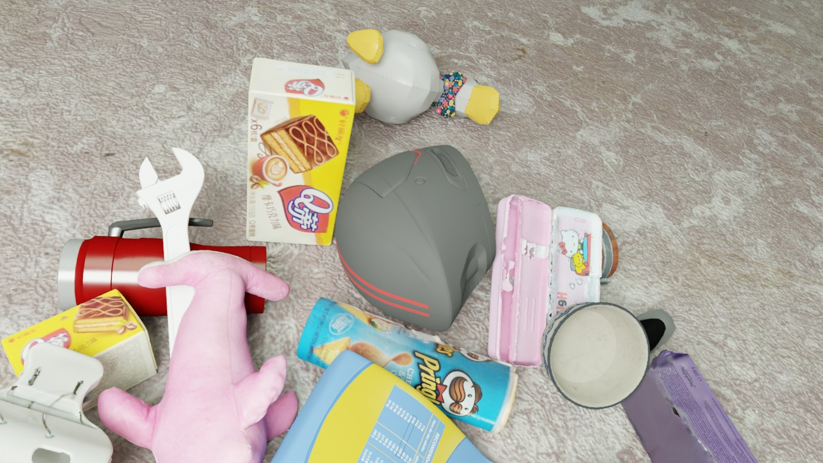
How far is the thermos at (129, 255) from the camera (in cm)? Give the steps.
Edge pixels: (58, 267), (265, 267)
Actual size across the view ≈ 22.4 cm
Size in pixels = 265 - 58 = 207 px
Focal length ≈ 590 px
Distance = focal length × actual size / size in pixels = 590 × 22.4 / 207 = 63.8 cm
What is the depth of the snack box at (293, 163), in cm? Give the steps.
Edge pixels: (305, 64), (293, 244)
Actual size across the view ≈ 21.1 cm
Size in pixels = √((305 - 293)² + (244 - 64)²) = 180 px
Distance = focal length × actual size / size in pixels = 590 × 21.1 / 180 = 69.2 cm
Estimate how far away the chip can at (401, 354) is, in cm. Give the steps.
Edge pixels: (304, 324), (513, 405)
Actual size across the view ≈ 24.0 cm
Size in pixels = √((513 - 304)² + (405 - 324)²) = 224 px
Distance = focal length × actual size / size in pixels = 590 × 24.0 / 224 = 63.2 cm
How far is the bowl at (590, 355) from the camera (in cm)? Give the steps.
Edge pixels: (542, 355), (649, 355)
Actual size across the view ≈ 11.9 cm
Size in pixels = 649 - 542 = 107 px
Distance = focal length × actual size / size in pixels = 590 × 11.9 / 107 = 65.6 cm
